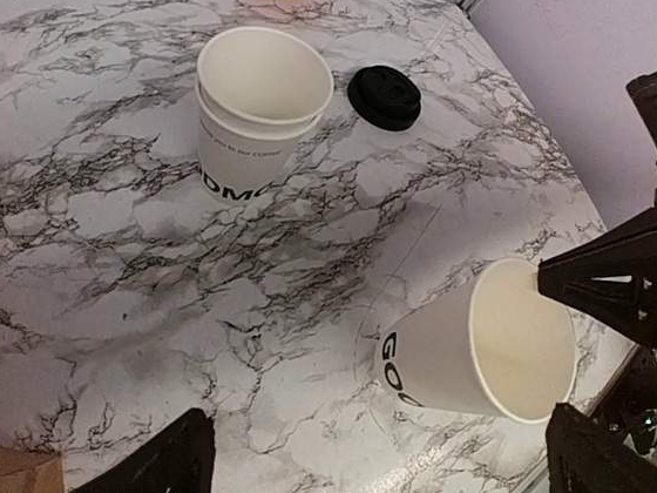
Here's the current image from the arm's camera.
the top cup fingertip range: 243 millimetres
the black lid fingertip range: 383 millimetres
